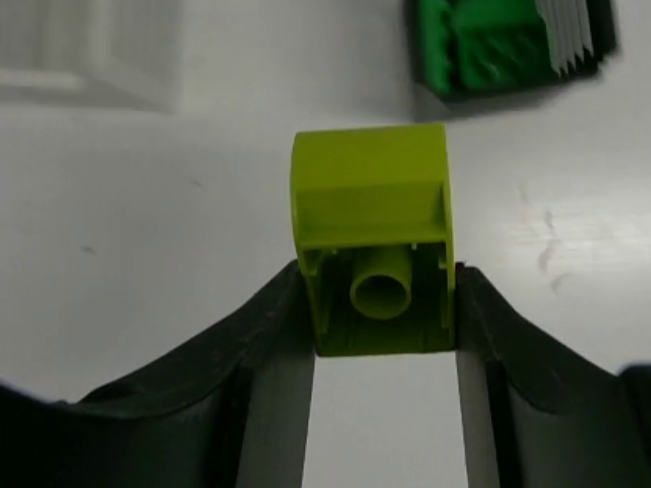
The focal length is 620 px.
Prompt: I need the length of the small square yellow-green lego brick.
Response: 0.050 metres.

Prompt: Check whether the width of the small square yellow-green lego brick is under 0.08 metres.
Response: Yes.

